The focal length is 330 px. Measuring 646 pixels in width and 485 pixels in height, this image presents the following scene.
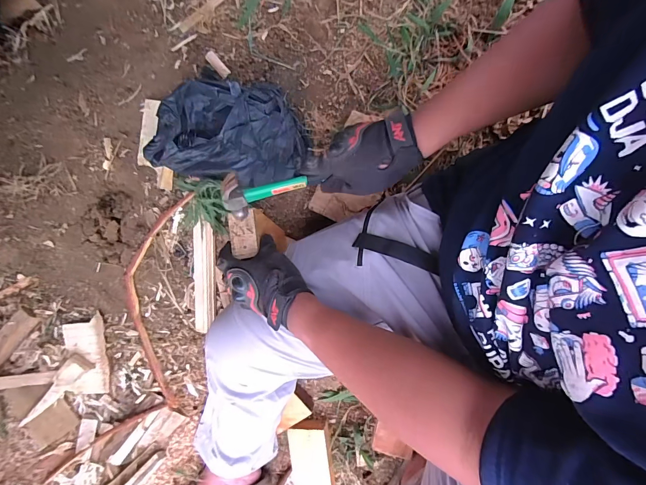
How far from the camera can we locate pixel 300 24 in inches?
24.57

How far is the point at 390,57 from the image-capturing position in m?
0.602

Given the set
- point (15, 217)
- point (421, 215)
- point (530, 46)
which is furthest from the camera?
point (15, 217)

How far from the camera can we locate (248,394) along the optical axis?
0.570 metres

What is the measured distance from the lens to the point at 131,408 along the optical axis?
29.29 inches

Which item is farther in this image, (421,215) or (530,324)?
(421,215)

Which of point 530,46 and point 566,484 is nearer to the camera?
point 566,484

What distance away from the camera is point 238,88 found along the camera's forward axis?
23.58 inches

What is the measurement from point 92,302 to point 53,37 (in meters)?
0.551

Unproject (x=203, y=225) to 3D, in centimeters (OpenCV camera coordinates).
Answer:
(-24.0, -3.4, 66.5)

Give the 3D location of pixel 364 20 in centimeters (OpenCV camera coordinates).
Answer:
(7.5, -40.6, 60.8)

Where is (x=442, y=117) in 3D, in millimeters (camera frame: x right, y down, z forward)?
(141, -146, 389)

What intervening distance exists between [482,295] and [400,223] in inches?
6.81

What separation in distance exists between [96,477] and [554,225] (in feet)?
3.161

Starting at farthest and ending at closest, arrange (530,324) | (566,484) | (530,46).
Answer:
(530,46)
(530,324)
(566,484)

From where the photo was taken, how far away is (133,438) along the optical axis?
72.8 cm

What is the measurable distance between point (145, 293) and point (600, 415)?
29.92 inches

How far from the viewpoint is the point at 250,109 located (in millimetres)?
608

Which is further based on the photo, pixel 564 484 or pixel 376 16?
pixel 376 16

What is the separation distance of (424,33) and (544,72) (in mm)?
310

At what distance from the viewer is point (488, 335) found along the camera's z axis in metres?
0.299

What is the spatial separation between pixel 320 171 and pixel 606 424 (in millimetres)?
361

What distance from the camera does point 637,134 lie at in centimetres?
19.3
